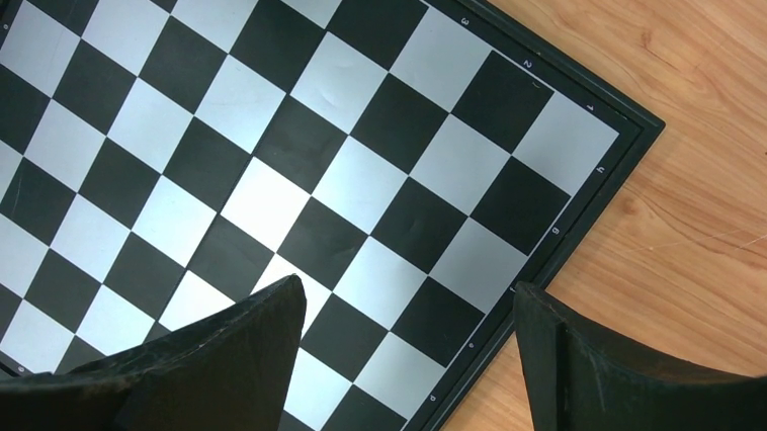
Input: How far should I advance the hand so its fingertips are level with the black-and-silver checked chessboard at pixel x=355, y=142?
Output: Roughly 90 millimeters
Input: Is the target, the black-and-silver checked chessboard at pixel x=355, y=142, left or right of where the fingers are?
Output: Left
